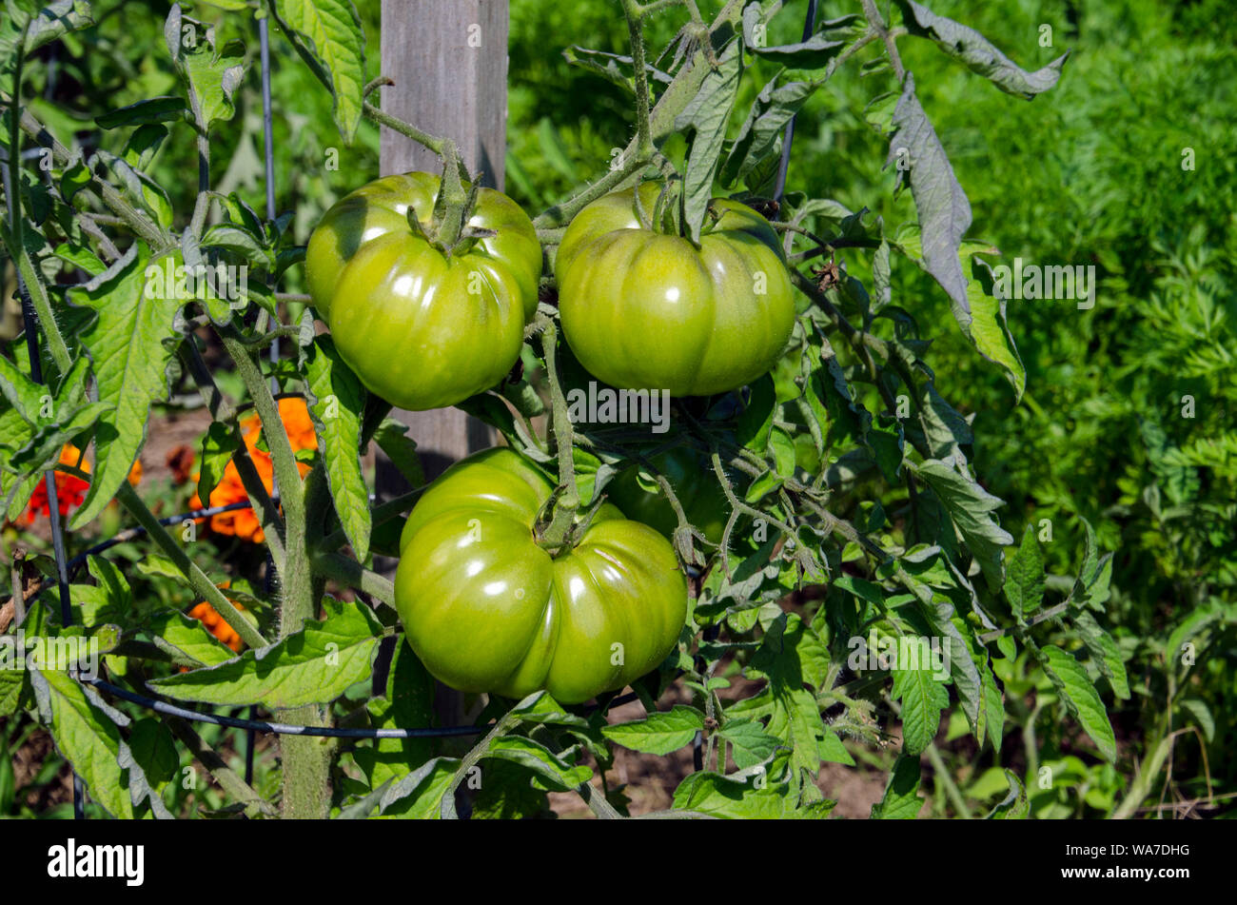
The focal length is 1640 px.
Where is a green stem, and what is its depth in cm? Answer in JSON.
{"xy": [293, 596], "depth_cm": 56.3}
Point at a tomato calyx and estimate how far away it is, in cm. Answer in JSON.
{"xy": [453, 209], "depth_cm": 50.9}
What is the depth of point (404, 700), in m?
0.565
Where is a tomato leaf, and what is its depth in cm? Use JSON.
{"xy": [124, 367], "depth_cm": 47.4}
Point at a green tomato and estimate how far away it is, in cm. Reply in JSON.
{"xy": [531, 590], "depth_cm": 50.6}
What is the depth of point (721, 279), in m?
0.509
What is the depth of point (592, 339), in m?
0.513
